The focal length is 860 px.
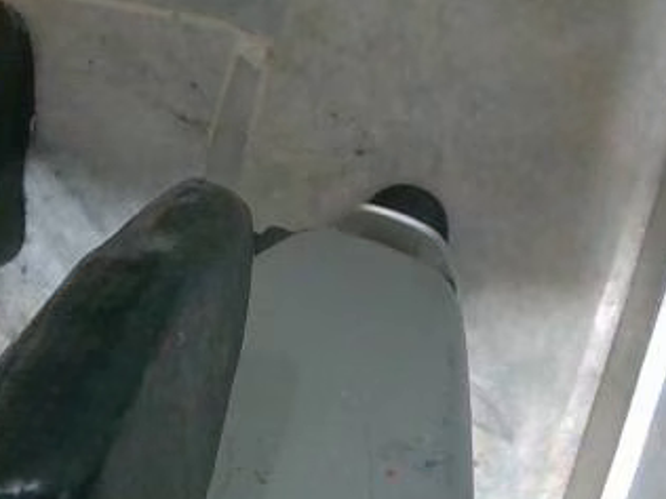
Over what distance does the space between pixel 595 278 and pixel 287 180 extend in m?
0.237

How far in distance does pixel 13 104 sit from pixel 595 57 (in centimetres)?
41.5

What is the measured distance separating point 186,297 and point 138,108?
58.6 centimetres

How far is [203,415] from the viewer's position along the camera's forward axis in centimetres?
8.2

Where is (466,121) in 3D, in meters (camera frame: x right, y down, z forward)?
(0.096, -0.093, 0.598)

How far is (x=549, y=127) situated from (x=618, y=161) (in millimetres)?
56

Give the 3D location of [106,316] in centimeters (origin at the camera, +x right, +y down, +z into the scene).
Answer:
(-1.8, 0.5, 7.0)

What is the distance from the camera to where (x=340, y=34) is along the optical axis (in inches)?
23.64

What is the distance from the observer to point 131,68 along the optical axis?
629 mm

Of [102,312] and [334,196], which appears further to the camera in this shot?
[334,196]

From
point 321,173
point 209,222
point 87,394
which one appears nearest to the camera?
point 87,394

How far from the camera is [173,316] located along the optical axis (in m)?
0.072

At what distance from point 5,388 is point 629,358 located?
0.552m

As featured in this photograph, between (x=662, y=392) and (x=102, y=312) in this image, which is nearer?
(x=102, y=312)

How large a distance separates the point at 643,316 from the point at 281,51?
1.024ft

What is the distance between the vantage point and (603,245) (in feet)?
1.986

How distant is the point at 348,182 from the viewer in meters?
0.624

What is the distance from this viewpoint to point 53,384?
6.4 cm

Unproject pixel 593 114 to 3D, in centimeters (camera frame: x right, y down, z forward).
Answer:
(18.5, -9.6, 58.4)

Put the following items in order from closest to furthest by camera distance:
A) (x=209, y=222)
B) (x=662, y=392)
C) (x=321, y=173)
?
(x=209, y=222)
(x=662, y=392)
(x=321, y=173)

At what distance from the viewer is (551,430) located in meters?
0.641

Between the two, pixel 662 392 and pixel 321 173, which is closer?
pixel 662 392

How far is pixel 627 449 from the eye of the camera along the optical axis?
550 mm
